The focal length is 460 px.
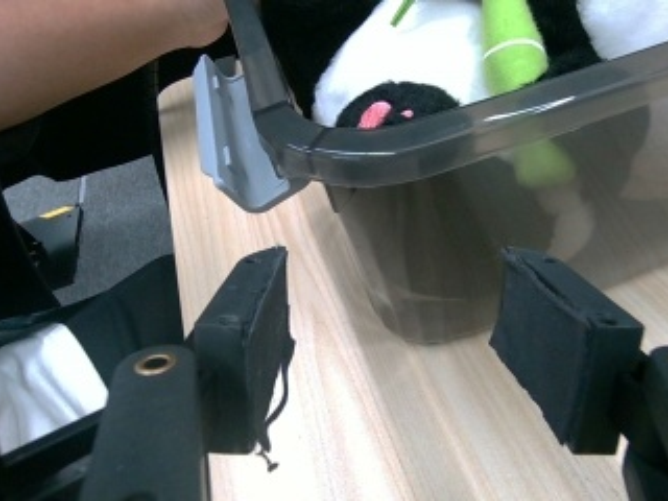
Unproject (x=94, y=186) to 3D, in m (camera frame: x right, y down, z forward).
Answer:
(-0.755, -0.202, 1.465)

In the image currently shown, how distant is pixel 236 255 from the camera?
271mm

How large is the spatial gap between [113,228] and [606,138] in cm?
137.4

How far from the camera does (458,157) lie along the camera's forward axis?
0.11 meters

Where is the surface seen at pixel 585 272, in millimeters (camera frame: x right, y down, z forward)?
(107, 9, 188)

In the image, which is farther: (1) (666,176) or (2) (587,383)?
(1) (666,176)

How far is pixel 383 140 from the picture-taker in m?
0.11

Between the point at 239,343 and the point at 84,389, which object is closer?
the point at 239,343

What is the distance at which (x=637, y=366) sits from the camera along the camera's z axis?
6.9 centimetres

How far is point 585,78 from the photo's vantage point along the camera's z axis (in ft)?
0.37

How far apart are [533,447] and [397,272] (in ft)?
0.28

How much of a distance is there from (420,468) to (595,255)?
0.363 ft

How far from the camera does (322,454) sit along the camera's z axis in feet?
0.61

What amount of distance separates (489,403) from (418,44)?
0.470ft

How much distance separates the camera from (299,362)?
21.7cm

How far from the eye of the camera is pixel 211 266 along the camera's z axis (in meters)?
0.27

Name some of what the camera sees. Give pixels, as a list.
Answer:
- grey latch (232, 134)

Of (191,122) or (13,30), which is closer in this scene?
(13,30)
